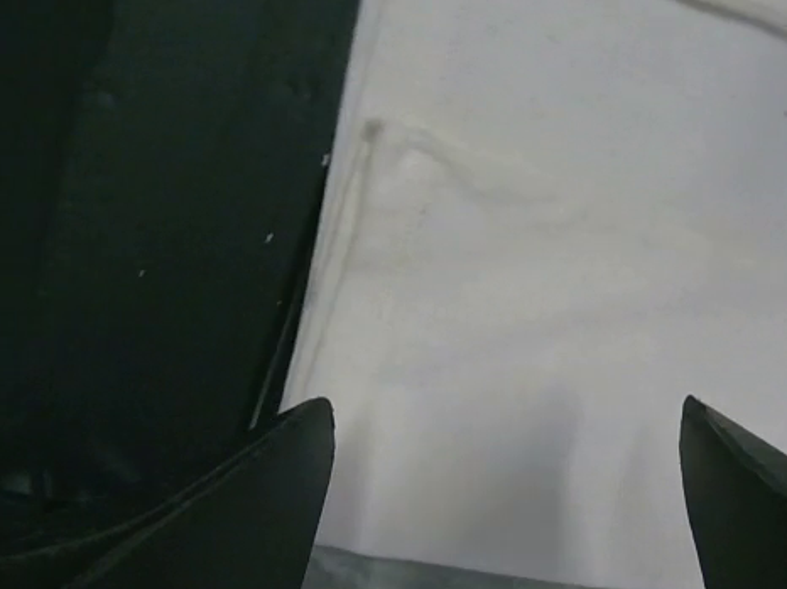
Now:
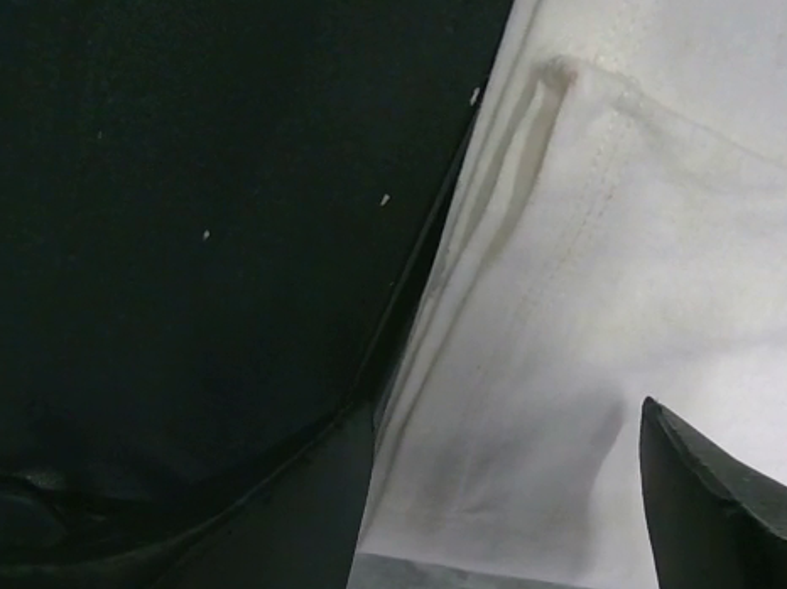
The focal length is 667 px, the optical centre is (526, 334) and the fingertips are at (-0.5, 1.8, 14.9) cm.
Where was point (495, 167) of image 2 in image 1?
[342, 203]
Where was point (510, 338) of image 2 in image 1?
[369, 331]
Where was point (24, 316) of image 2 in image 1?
[7, 342]
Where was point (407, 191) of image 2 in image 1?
[284, 229]
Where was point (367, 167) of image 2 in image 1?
[255, 214]
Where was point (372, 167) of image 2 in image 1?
[259, 214]
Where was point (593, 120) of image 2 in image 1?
[401, 157]
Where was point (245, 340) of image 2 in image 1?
[171, 353]
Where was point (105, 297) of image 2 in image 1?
[68, 325]
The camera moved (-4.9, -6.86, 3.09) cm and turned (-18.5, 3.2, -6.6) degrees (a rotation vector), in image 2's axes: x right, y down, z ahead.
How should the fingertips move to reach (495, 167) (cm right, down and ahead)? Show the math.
Match in image 1: (342, 203)
Lens distortion: small
Corrected for the turn = (342, 203) rotated by (18.5, -3.2, 6.6) degrees = (305, -77)
Disparity in y = -77 − 167 = -244 px
Pixels from centre = -77 − 334 = -411 px
Depth = (focal length × move down − pixels from centre × move ahead) ÷ disparity = (667 × (-6.86) − (-411) × 3.09) ÷ (-244) = (-4575.62 − (-1269.99)) ÷ (-244) = -3305.63 ÷ (-244) = 13.5 cm
Right of the camera = (x − centre x) × depth ÷ focal length = (495 − 526) × 13.5 ÷ 667 = -0.6 cm
Down from the camera = (y − centre y) × depth ÷ focal length = (167 − 334) × 13.5 ÷ 667 = -3.4 cm
From the fingertips = (right, down, depth) − fingertips = (-0.6, -3.4, 13.5) − (-0.5, 1.8, 14.9) = (-0.1, -5.2, -1.4) cm
Is that point where the fingertips would close? no
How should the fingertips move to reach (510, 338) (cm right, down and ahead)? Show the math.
Match in image 1: (369, 331)
Lens distortion: small
Corrected for the turn = (369, 331) rotated by (18.5, -3.2, 6.6) degrees = (333, 84)
Disparity in y = 84 − 338 = -254 px
Pixels from centre = 84 − 334 = -250 px
Depth = (focal length × move down − pixels from centre × move ahead) ÷ disparity = (667 × (-6.86) − (-250) × 3.09) ÷ (-254) = (-4575.62 − (-772.5)) ÷ (-254) = -3803.12 ÷ (-254) = 15.0 cm
Right of the camera = (x − centre x) × depth ÷ focal length = (510 − 526) × 15.0 ÷ 667 = -0.4 cm
Down from the camera = (y − centre y) × depth ÷ focal length = (338 − 334) × 15.0 ÷ 667 = 0.1 cm
From the fingertips = (right, down, depth) − fingertips = (-0.4, 0.1, 15.0) − (-0.5, 1.8, 14.9) = (0.1, -1.7, 0.1) cm
Is that point where the fingertips would close? maybe
